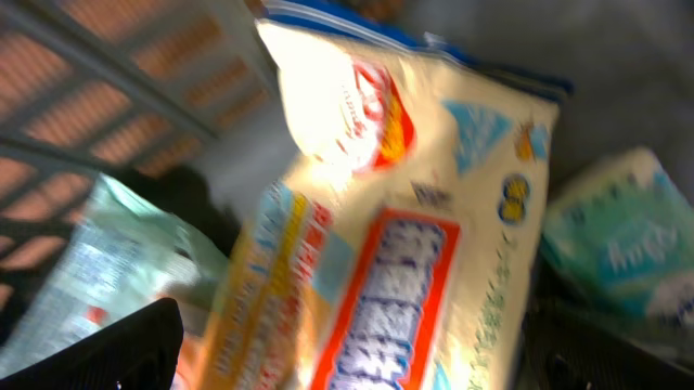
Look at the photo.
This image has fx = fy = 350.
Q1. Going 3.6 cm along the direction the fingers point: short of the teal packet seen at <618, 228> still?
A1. Yes.

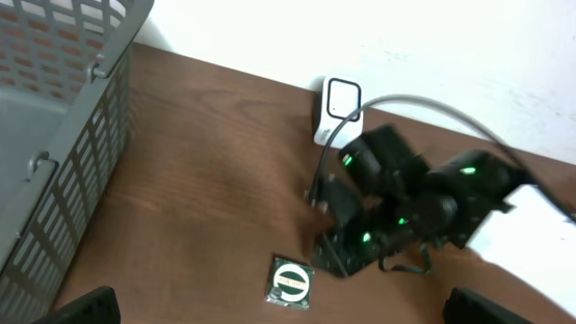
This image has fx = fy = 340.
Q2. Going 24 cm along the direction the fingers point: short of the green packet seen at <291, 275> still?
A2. Yes.

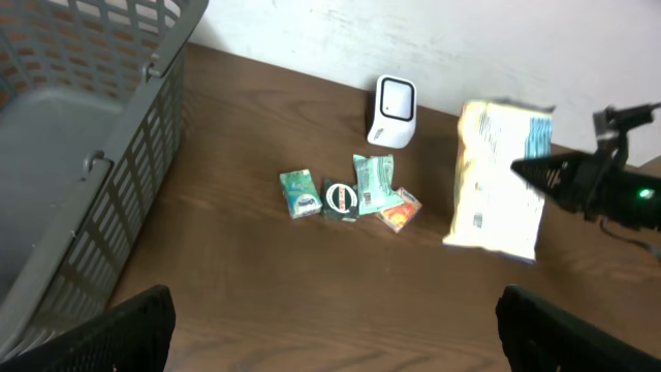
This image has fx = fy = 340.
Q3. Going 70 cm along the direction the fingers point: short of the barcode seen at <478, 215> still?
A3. No.

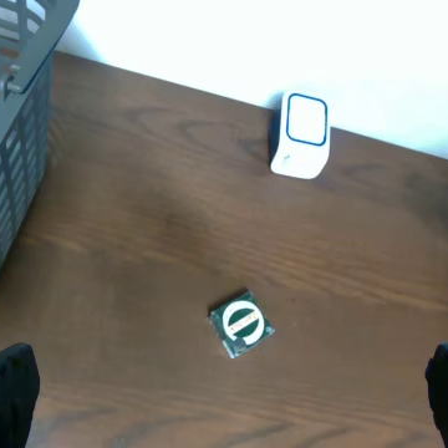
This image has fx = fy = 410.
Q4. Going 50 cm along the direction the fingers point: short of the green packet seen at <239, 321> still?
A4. No.

